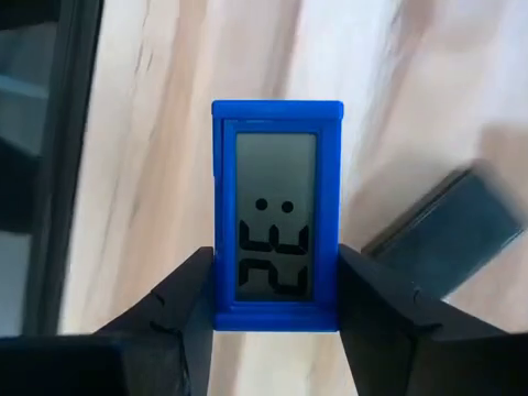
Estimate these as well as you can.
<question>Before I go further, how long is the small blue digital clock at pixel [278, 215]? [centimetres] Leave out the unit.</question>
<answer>5.9</answer>
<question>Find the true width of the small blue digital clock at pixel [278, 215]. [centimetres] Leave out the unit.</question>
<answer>3.2</answer>
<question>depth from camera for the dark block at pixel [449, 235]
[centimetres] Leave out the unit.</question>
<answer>14.4</answer>
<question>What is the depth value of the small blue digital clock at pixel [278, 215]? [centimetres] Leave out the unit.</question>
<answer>9.2</answer>
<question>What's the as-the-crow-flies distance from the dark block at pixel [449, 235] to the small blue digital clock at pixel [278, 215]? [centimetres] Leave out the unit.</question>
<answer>9.1</answer>
